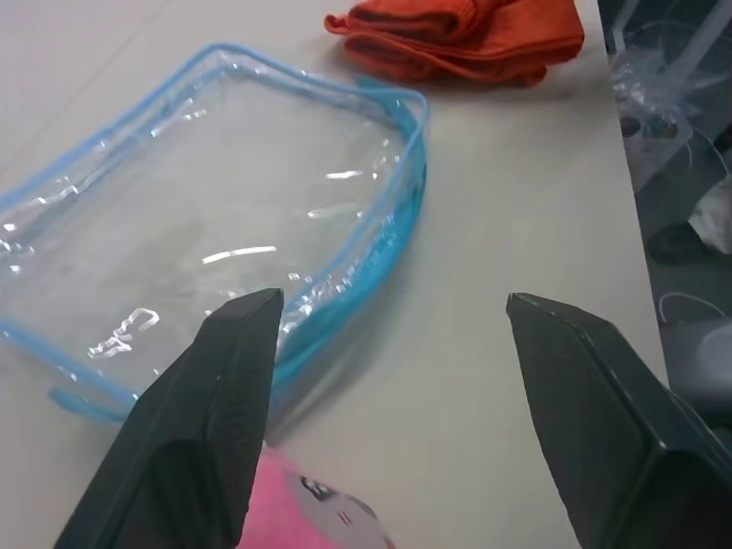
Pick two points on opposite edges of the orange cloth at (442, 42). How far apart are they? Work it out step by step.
Actual size ≈ 16.7 cm
Edge pixels: (345, 42), (582, 42)
Size in the image = 582 − 345 = 237 px
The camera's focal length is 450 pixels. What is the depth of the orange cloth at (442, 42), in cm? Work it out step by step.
Depth = focal length × actual size ÷ size in the image = 450 × 16.7 ÷ 237 = 31.7 cm
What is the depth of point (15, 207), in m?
0.266
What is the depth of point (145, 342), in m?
0.210
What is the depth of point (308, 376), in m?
0.202
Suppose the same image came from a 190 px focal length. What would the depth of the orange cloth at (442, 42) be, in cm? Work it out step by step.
Depth = focal length × actual size ÷ size in the image = 190 × 16.7 ÷ 237 = 13.4 cm
